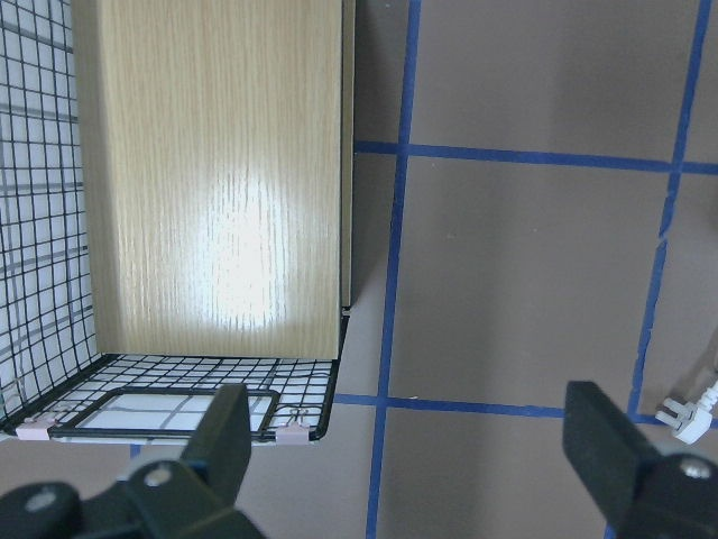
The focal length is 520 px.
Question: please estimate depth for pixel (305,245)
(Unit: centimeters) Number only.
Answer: 41.5

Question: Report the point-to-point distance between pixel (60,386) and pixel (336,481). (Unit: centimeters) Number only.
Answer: 25.7

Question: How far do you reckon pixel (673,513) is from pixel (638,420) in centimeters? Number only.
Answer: 45.1

